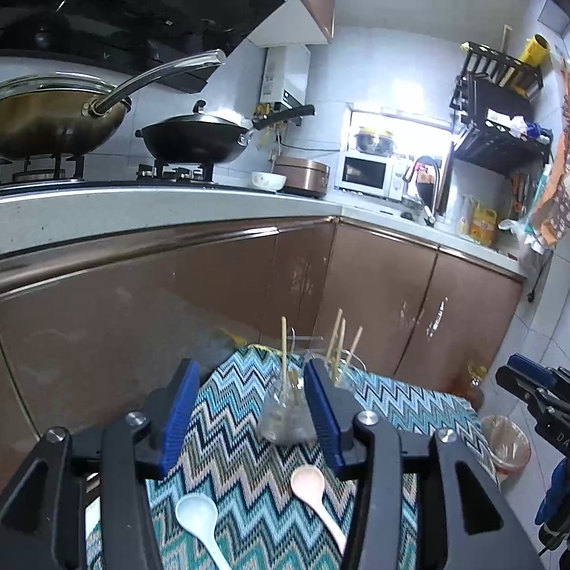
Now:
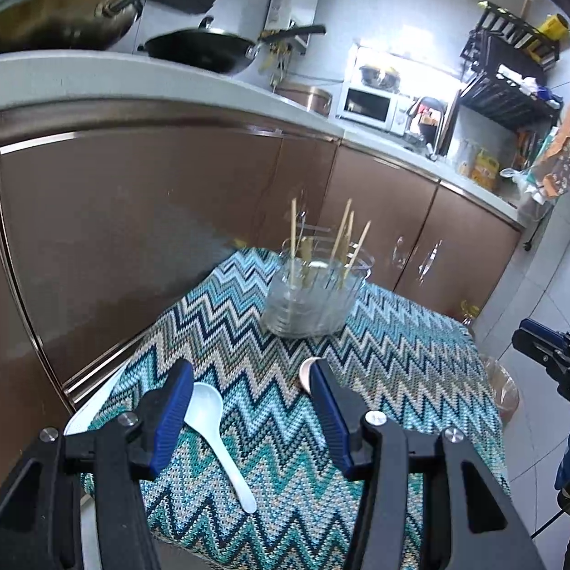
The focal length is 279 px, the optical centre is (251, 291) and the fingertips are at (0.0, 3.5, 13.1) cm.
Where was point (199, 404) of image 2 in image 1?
[196, 512]
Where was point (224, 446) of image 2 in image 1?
[217, 546]
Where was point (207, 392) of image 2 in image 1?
[202, 502]
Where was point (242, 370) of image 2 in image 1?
[237, 479]
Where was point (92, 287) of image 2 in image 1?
[95, 394]
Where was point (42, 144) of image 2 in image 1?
[37, 287]
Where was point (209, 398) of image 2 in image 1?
[204, 507]
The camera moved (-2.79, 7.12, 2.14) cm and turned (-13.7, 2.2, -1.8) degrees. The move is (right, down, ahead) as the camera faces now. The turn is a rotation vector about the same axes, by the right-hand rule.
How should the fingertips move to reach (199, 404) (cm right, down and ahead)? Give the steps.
In image 1: (196, 512)
Lens distortion: too large to triangulate
Depth by eye ~ 28.0 cm
Right of the camera ~ -5.6 cm
Down from the camera ~ 12.2 cm
Offset = (right, down, depth) - fingertips = (-5.6, 12.2, 28.0) - (0.0, 3.5, 13.1) = (-5.6, 8.7, 14.9) cm
Would the fingertips close on that exact spot? no
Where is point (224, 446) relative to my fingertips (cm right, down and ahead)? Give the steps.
In image 1: (217, 546)
Lens distortion: too large to triangulate
Depth by eye ~ 25.2 cm
Right of the camera ~ -2.8 cm
Down from the camera ~ 15.7 cm
Offset = (right, down, depth) - fingertips = (-2.8, 15.7, 25.2) - (0.0, 3.5, 13.1) = (-2.8, 12.2, 12.1) cm
Would the fingertips close on that exact spot? no
